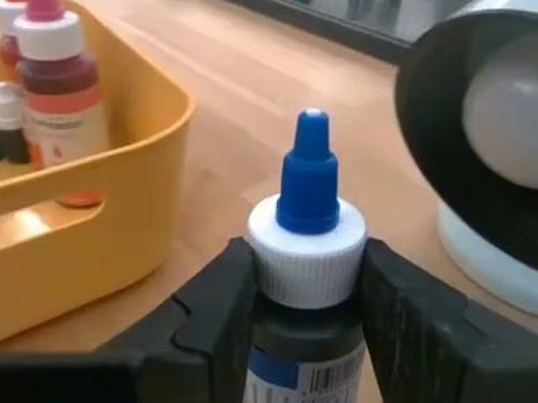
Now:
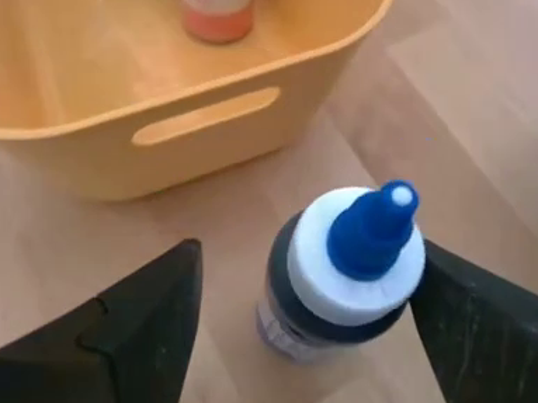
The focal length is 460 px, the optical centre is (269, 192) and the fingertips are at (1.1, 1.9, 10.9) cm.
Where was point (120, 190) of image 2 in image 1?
out of view
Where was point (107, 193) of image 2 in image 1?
out of view
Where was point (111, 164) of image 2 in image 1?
out of view
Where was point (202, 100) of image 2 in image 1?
[15, 199]
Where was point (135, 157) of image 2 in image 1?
out of view
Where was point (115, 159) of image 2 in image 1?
out of view
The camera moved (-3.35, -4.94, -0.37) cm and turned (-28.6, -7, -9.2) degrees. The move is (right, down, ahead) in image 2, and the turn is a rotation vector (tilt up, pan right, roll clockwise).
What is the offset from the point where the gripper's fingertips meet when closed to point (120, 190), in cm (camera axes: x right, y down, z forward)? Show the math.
Same point in image 1: out of view, so can't triangulate
Estimated depth ≈ 16.7 cm
Right of the camera = (x - centre x) · depth / focal length = (120 - 269) · 16.7 / 460 = -5.4 cm
Down from the camera = (y - centre y) · depth / focal length = (190 - 192) · 16.7 / 460 = -0.1 cm
From the fingertips = (right, down, depth) - fingertips = (-5.4, -0.1, 16.7) - (1.1, 1.9, 10.9) = (-6.5, -2.0, 5.8) cm
Would the fingertips close on that exact spot? no
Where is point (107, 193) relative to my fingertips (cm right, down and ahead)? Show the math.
Same point in image 1: out of view, so can't triangulate
Estimated depth ≈ 16.8 cm
Right of the camera = (x - centre x) · depth / focal length = (107 - 269) · 16.8 / 460 = -5.9 cm
Down from the camera = (y - centre y) · depth / focal length = (193 - 192) · 16.8 / 460 = 0.0 cm
From the fingertips = (right, down, depth) - fingertips = (-5.9, 0.0, 16.8) - (1.1, 1.9, 10.9) = (-7.0, -1.9, 5.9) cm
Would the fingertips close on that exact spot? no
